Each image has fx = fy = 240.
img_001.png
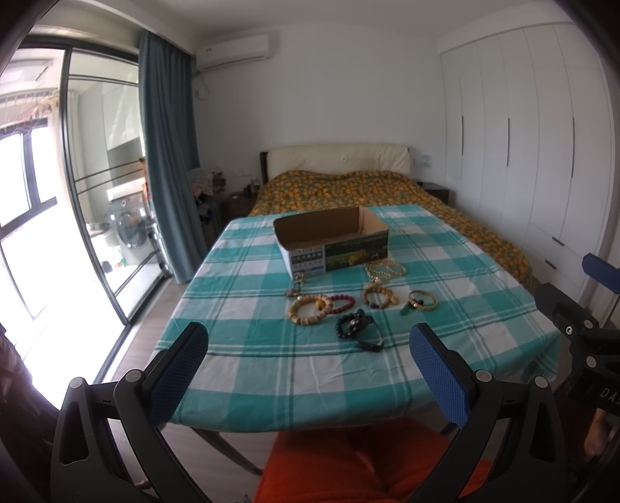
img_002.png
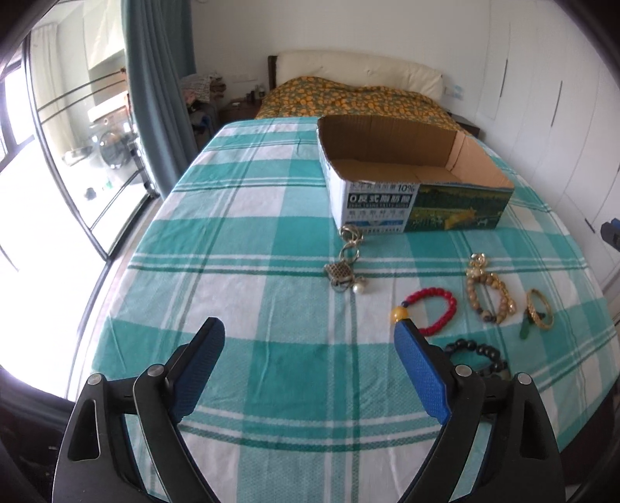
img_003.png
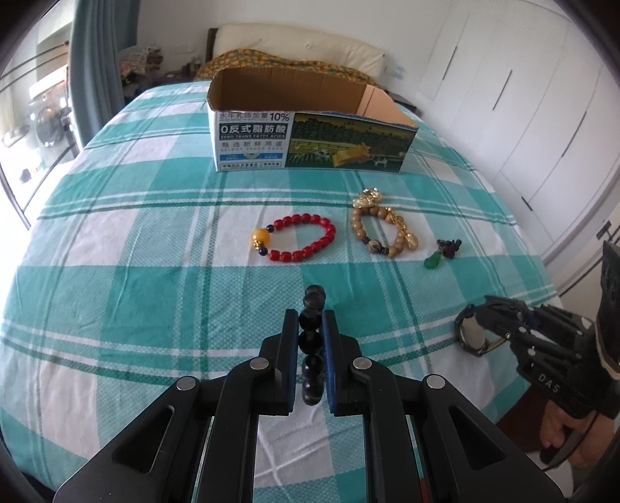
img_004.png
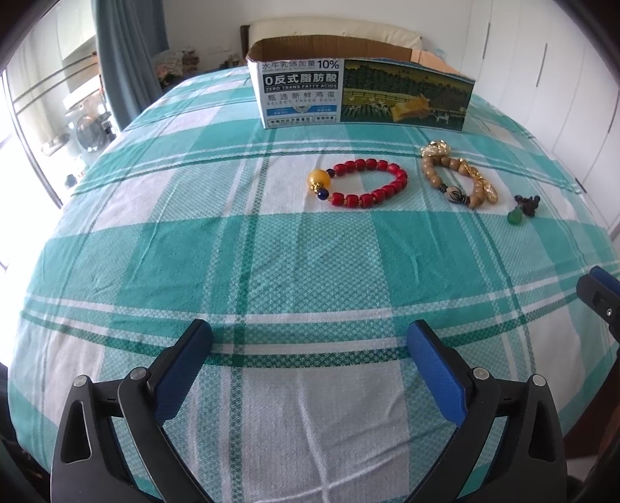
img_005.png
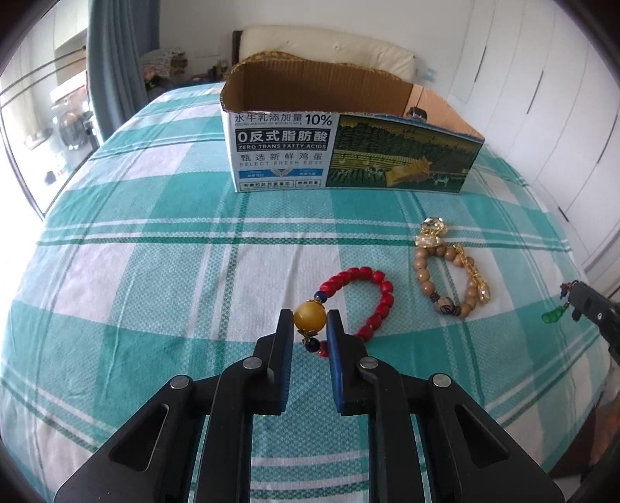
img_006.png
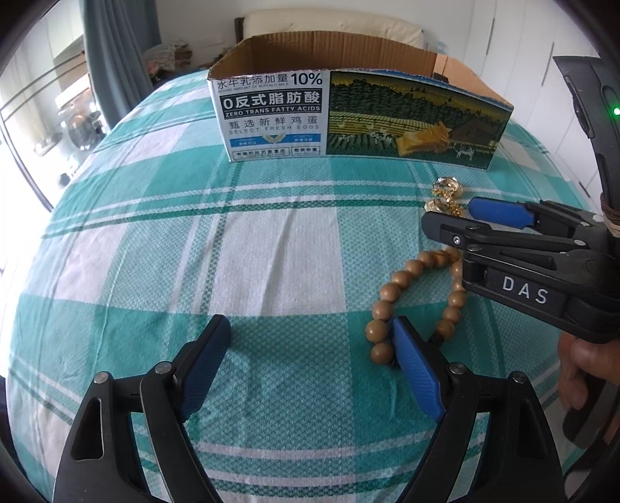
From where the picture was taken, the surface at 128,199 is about 17.6 centimetres away.
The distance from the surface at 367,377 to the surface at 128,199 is 24.0 centimetres.
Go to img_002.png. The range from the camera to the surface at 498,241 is 29.0 centimetres.
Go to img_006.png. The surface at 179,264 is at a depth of 13.8 centimetres.
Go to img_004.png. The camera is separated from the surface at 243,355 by 10.5 centimetres.
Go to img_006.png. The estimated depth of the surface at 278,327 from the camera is 11.8 centimetres.
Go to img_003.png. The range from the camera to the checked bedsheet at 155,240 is 19.1 centimetres.
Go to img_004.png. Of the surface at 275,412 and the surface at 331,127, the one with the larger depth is the surface at 331,127.
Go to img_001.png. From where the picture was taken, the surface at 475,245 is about 64.7 centimetres away.
